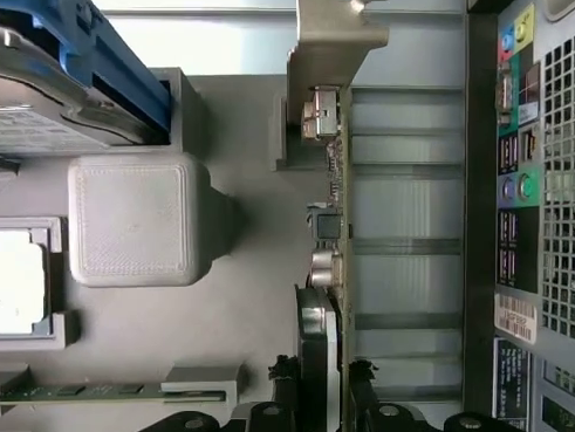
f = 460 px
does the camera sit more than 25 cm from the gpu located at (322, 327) No.
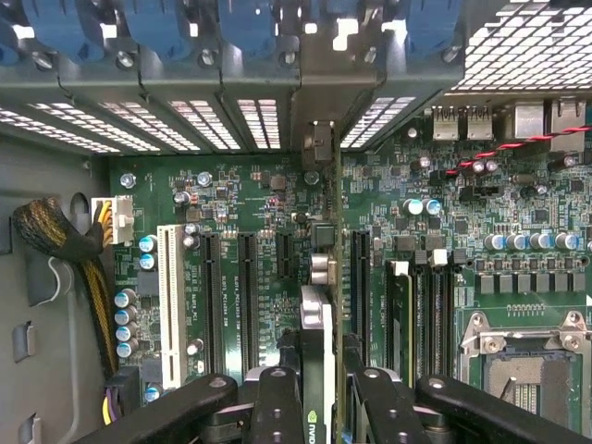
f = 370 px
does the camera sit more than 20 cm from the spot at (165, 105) No.
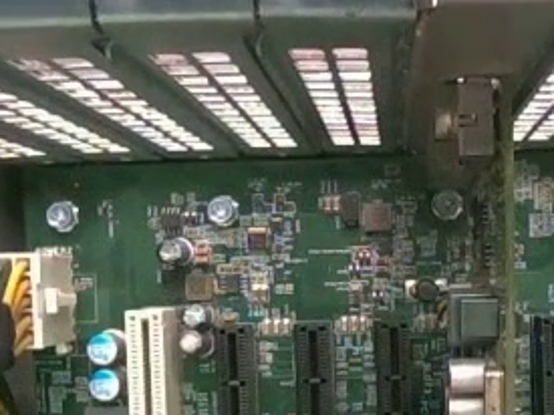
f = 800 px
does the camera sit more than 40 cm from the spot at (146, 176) No.
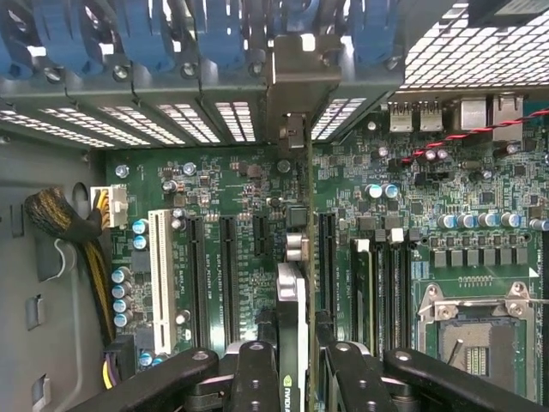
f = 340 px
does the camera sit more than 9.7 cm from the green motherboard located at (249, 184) Yes.
